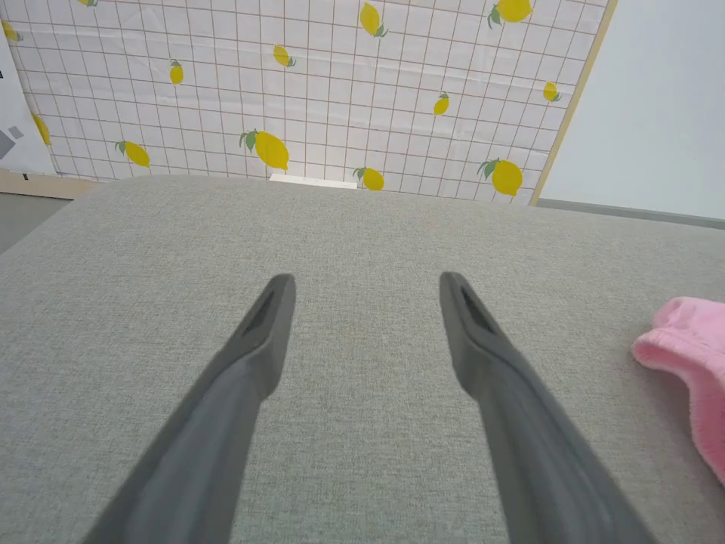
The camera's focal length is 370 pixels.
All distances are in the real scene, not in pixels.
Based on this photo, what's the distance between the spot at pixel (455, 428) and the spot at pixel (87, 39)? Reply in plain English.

Roughly 93.9 centimeters in a straight line.

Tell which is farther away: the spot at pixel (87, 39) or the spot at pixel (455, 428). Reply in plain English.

The spot at pixel (87, 39) is further away.

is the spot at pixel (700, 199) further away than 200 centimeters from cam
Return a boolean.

False

